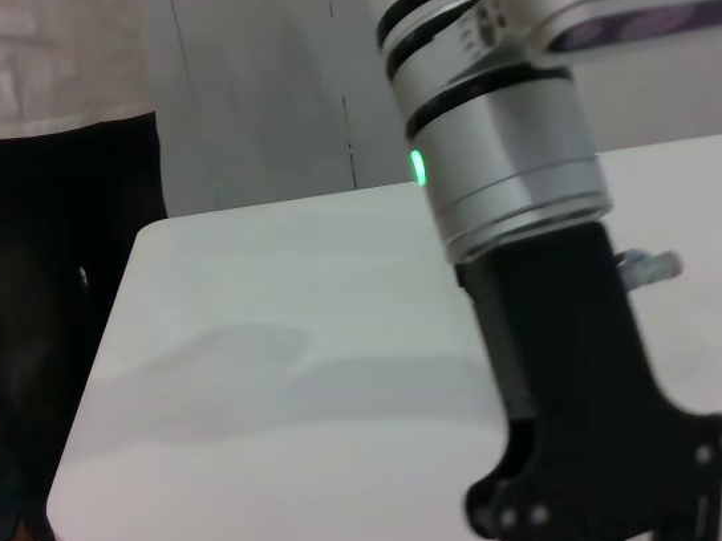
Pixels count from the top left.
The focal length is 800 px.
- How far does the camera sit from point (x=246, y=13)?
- 186.6 centimetres
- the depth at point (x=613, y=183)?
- 68.7 centimetres
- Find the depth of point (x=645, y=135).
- 144.1 centimetres
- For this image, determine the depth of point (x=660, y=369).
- 43.7 centimetres
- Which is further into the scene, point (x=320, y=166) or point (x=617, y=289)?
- point (x=320, y=166)
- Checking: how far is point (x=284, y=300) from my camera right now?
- 55.5 centimetres
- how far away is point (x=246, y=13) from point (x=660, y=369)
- 162.3 centimetres
